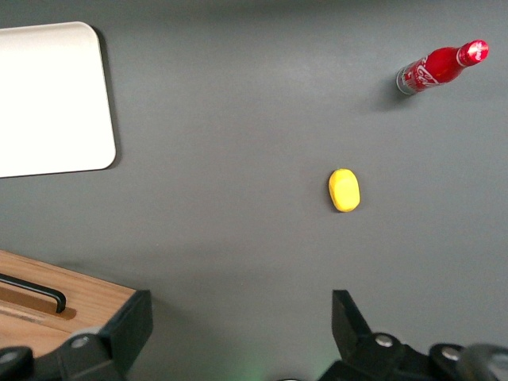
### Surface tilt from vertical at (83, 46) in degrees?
89

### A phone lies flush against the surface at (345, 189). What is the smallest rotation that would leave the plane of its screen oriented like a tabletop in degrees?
2

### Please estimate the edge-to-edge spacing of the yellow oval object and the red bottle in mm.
163

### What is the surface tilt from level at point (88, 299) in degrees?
90

